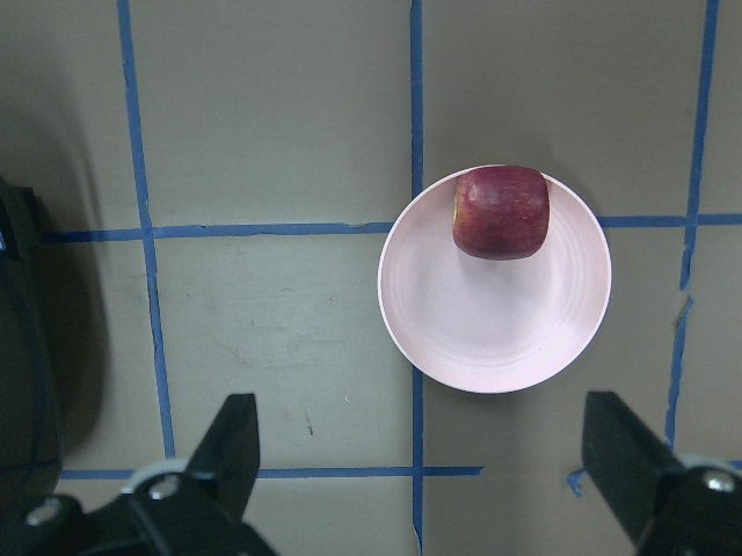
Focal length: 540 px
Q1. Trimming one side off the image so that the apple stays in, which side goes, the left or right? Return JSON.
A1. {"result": "left"}

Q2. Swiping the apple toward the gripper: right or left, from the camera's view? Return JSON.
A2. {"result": "left"}

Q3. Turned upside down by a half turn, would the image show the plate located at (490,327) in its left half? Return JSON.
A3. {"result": "yes"}

